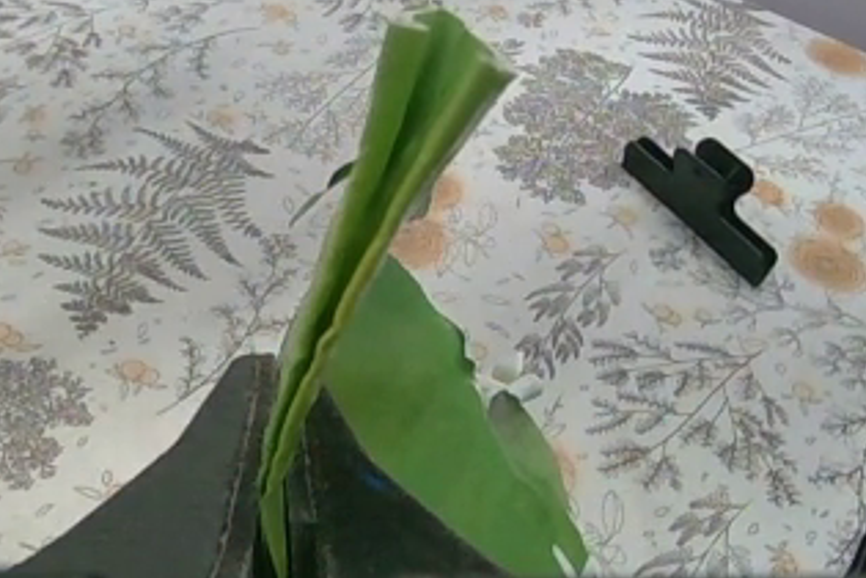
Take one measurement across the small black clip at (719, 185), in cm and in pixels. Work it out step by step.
True span: about 4.1 cm
Endpoints: (686, 222), (742, 161)
Apparent span = sqrt((742 - 686)^2 + (222 - 161)^2) = 83 px
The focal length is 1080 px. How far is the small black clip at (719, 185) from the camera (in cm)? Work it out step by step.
Depth = focal length * true span / apparent span = 1080 * 4.1 / 83 = 53.3 cm
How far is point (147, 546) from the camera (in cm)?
8.2
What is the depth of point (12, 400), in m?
0.43
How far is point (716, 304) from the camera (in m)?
0.52
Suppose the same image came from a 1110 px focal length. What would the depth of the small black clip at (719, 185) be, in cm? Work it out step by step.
Depth = focal length * true span / apparent span = 1110 * 4.1 / 83 = 54.8 cm
